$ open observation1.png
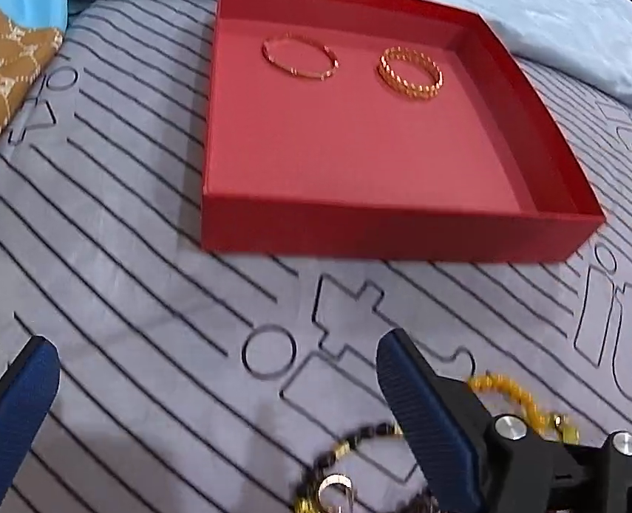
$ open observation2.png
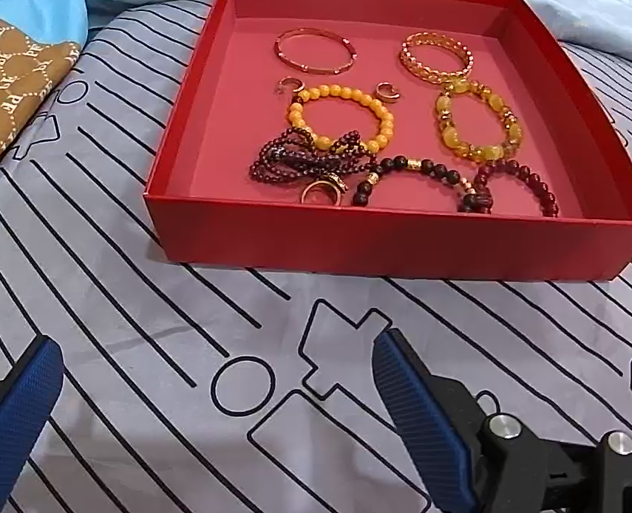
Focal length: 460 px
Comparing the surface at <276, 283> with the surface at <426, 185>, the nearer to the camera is the surface at <276, 283>.
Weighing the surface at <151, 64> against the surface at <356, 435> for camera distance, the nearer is the surface at <356, 435>.
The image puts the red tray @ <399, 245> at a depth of 18.6 centimetres.
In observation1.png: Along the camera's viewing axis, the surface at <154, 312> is 20.5 centimetres out.
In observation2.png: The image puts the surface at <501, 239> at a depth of 18.3 centimetres.
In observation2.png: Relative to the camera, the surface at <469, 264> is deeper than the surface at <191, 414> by 3.0 centimetres.
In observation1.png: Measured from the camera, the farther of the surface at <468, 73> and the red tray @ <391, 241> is the surface at <468, 73>.
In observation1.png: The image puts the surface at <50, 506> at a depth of 14.6 centimetres.
